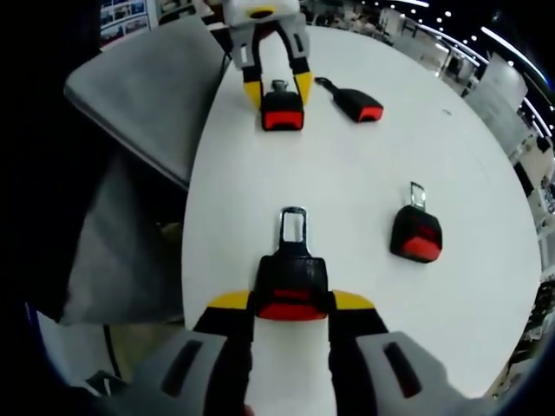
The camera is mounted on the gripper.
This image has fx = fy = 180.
The camera is separated from the point at <329, 109> by 0.239m.
The camera is separated from the point at <359, 249> by 0.152m.
The camera is separated from the point at <229, 76> by 0.295m.
The camera is separated from the point at <271, 256> by 0.133m.
The camera is separated from the point at <261, 107> by 0.196m.
